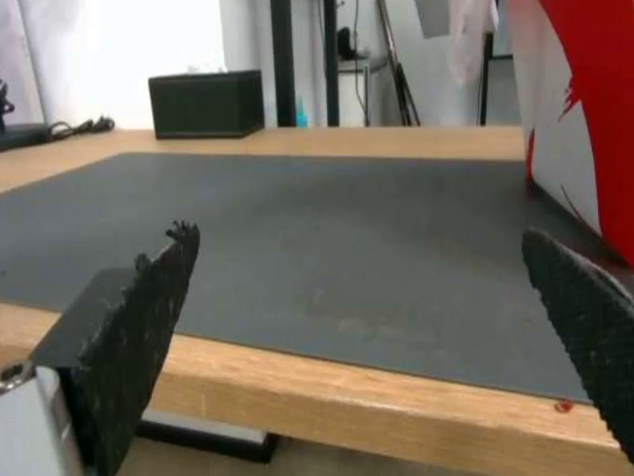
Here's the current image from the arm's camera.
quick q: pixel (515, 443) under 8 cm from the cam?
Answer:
no
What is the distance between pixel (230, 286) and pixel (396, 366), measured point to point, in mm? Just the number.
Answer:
145
